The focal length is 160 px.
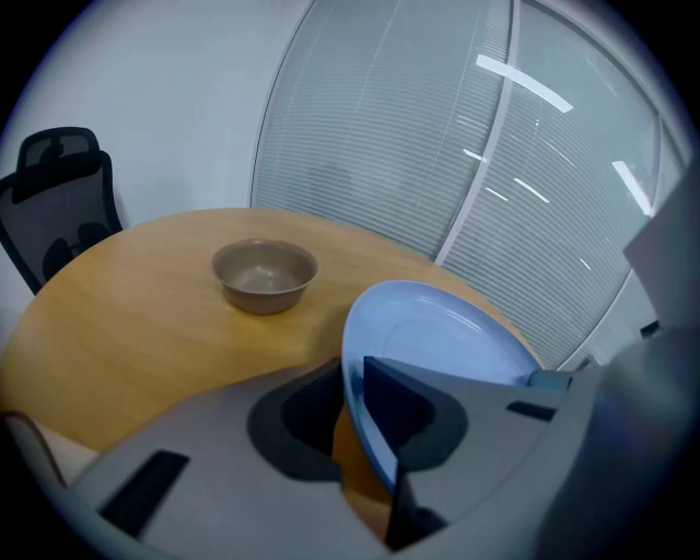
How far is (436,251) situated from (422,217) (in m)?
0.14

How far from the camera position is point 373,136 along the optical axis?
51.8 cm

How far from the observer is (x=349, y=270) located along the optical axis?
12.52 inches

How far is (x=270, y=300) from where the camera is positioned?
151mm

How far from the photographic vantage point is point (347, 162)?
0.59m

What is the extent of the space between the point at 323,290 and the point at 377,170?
0.57 metres

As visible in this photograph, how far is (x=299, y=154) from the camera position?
64.7cm

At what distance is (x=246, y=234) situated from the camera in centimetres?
32.2

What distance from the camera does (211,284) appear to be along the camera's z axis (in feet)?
0.58

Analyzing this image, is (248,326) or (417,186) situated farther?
(417,186)

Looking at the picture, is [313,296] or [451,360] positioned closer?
[451,360]

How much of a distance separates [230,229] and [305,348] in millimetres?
343

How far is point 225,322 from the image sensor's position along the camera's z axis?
146 millimetres

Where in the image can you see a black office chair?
(54, 208)

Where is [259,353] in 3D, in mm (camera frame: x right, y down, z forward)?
(-85, 68, 134)

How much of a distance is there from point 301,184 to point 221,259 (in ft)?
2.29

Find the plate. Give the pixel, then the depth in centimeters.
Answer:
(438,339), 17.5 centimeters

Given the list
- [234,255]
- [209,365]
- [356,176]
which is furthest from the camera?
[356,176]

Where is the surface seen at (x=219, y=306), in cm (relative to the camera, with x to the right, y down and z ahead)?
(-15.1, 3.1, 15.7)
